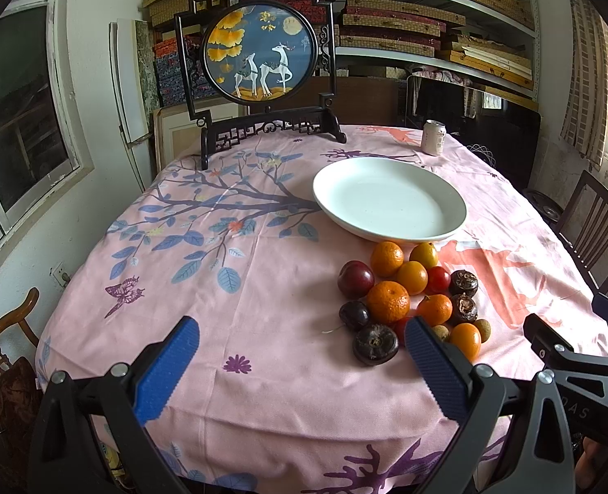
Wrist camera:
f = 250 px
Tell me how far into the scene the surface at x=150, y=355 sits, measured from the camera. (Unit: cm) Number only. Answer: 7.3
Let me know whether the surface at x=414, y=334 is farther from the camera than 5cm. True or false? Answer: true
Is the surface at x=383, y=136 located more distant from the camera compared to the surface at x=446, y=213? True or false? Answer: true
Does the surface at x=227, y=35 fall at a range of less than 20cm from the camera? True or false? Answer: false
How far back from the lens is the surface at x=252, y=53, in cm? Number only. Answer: 48.2
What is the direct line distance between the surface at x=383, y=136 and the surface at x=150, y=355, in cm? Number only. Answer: 78.8
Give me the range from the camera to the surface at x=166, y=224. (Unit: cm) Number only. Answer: 39.2
